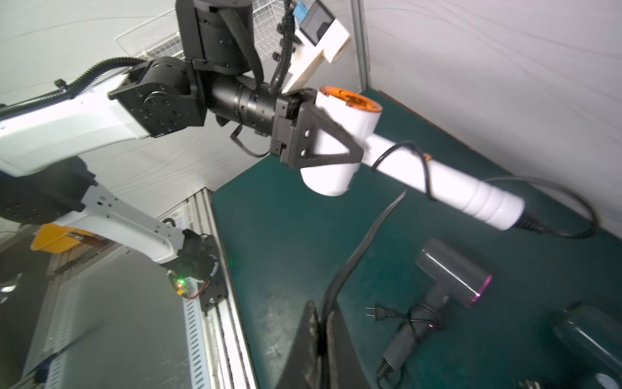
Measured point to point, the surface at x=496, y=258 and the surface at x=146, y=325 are 34in apart.
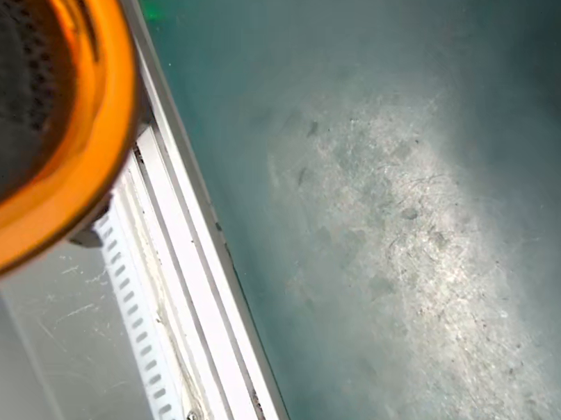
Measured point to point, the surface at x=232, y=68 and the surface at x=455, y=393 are 10in apart.
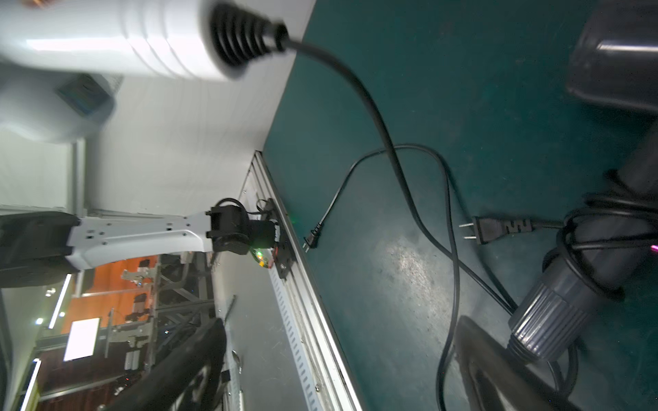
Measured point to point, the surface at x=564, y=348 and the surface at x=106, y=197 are 38in apart.
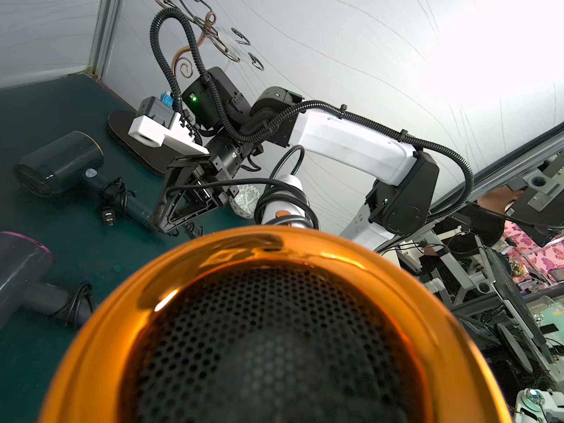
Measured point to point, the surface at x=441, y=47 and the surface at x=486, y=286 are 25in apart.
